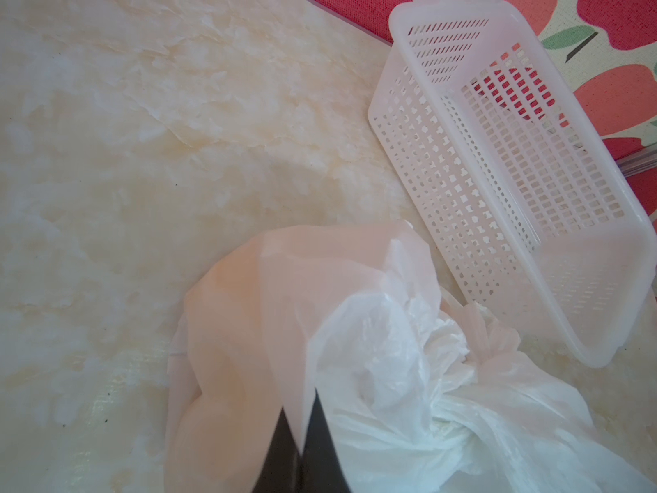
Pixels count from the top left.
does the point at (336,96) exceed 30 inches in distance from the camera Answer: Nope
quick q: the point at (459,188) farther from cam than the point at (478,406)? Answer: Yep
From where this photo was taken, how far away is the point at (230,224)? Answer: ~9.6 inches
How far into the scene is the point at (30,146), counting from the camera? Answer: ~7.4 inches
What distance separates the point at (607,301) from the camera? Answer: ~12.3 inches
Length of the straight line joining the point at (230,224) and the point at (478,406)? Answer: ~8.3 inches
